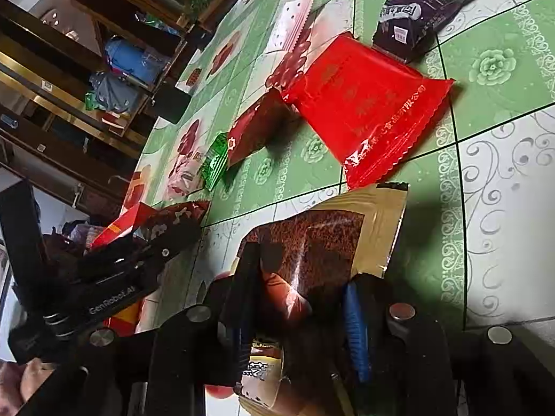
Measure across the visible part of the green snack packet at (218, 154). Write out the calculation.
Physical size ≈ 4.6 cm
Endpoints: (205, 187), (227, 134)
Size in pixels = sqrt((227 - 205)^2 + (187 - 134)^2) = 57 px
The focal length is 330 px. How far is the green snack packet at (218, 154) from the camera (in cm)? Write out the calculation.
Distance = focal length * physical size / size in pixels = 330 * 4.6 / 57 = 26.6 cm
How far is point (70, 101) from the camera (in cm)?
189.0
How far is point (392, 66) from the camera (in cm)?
14.3
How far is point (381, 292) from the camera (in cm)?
8.6
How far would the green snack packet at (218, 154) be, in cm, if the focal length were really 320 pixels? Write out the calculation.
Distance = focal length * physical size / size in pixels = 320 * 4.6 / 57 = 25.8 cm
